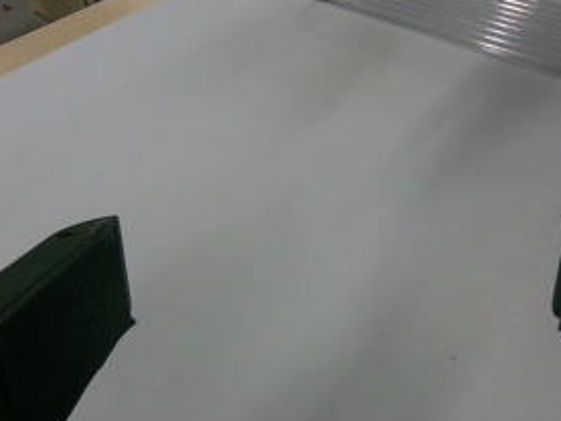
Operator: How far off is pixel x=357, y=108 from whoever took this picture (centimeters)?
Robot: Looks like 27.5 cm.
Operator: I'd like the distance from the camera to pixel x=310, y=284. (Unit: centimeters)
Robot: Maybe 20.0 cm.
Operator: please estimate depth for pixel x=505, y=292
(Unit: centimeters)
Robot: Looks like 18.9 cm.
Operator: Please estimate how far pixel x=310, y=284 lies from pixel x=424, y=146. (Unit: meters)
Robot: Close to 0.110 m.
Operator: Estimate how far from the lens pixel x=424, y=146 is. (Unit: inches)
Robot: Roughly 9.8 in.
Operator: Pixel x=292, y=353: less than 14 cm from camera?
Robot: No
